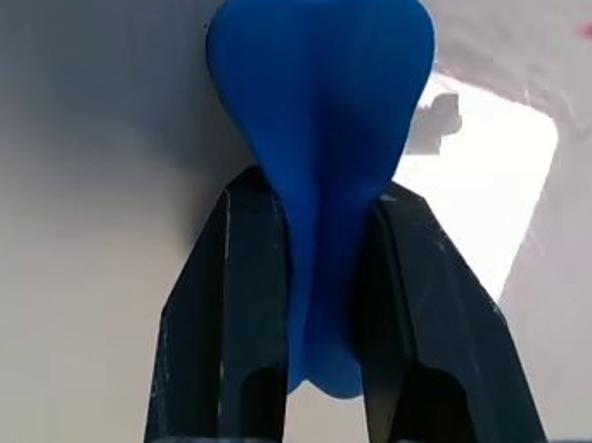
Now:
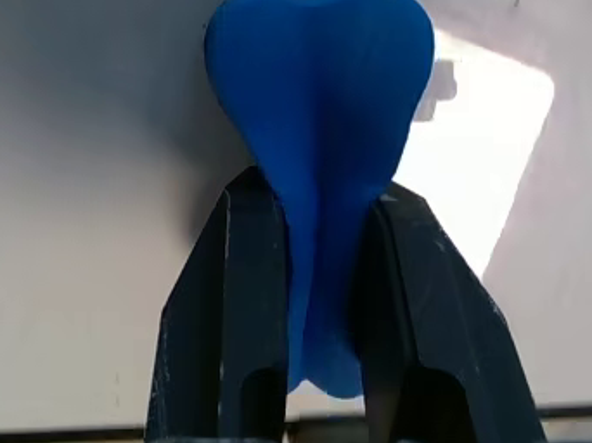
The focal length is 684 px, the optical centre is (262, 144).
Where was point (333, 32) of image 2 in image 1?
moved
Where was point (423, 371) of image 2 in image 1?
on the gripper
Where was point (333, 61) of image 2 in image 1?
moved
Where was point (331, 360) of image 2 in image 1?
on the gripper
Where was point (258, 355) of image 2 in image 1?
on the gripper
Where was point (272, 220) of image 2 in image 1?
on the gripper
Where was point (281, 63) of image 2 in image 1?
moved
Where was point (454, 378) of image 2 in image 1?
on the gripper
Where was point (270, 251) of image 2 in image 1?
on the gripper
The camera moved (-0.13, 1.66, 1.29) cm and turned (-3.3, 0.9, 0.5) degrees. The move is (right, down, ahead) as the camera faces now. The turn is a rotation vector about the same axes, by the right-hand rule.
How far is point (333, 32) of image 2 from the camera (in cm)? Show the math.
Same point in image 1: it moved, so can't triangulate
Estimated depth: about 10.2 cm
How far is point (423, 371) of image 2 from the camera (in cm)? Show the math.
Same point in image 1: it moves with the camera, so can't triangulate
Estimated depth: about 8.0 cm
